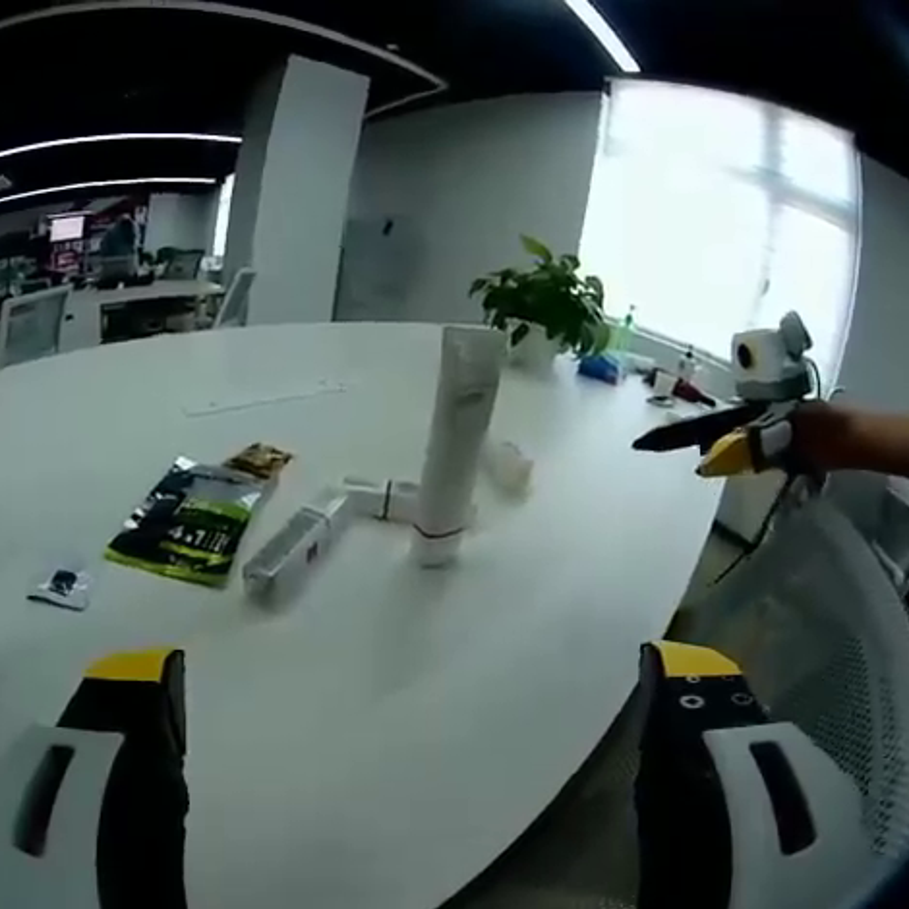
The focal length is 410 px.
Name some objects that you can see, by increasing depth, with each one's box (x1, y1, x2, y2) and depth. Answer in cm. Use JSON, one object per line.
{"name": "white tube", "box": [412, 327, 507, 567], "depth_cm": 25.1}
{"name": "white rectangular box", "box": [242, 489, 352, 605], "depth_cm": 26.1}
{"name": "black green snack bag", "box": [106, 456, 267, 588], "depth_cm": 30.9}
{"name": "white tube", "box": [340, 476, 478, 526], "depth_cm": 36.4}
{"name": "green potted plant", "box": [468, 236, 611, 371], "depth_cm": 96.7}
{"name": "blue plastic package", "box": [578, 356, 623, 385], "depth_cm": 114.5}
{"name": "gray mesh chair", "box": [213, 267, 255, 329], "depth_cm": 183.8}
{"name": "gray mesh chair", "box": [97, 253, 139, 284], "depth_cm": 260.1}
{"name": "gray mesh chair", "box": [161, 249, 205, 280], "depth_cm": 301.9}

